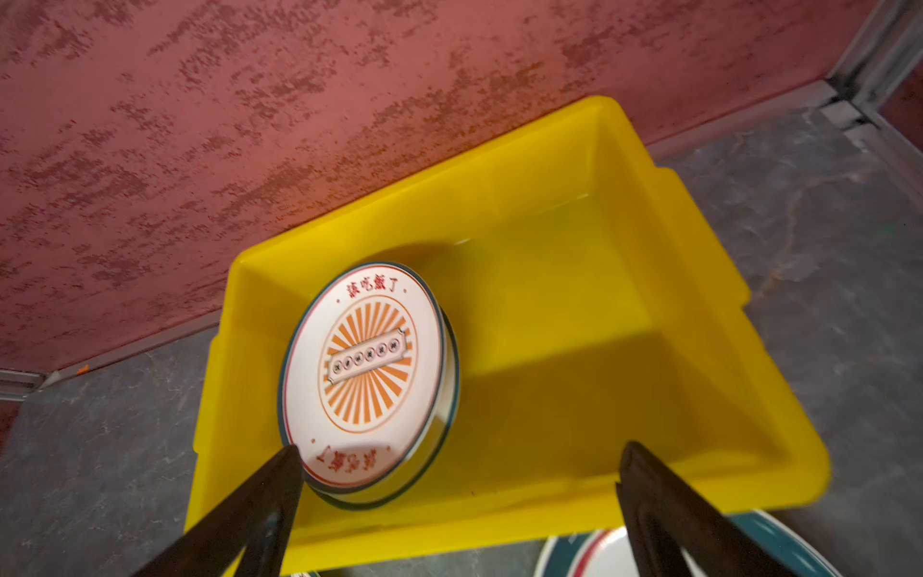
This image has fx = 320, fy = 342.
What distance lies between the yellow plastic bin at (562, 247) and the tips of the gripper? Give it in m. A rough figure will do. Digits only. 0.25
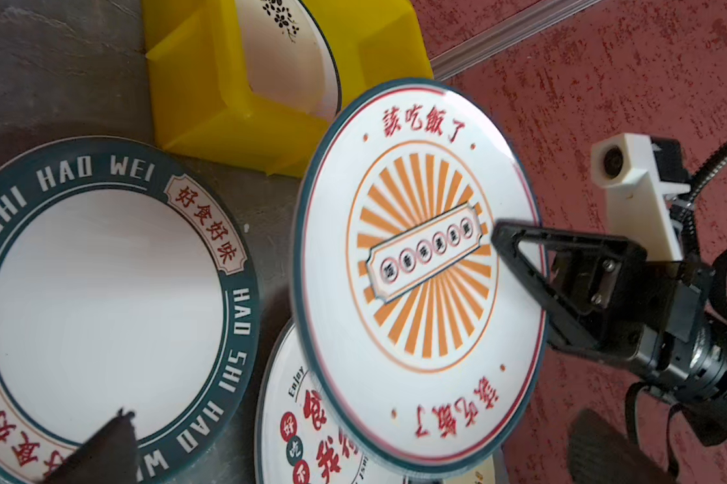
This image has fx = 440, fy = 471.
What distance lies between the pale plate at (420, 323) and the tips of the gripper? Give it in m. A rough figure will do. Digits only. 0.13
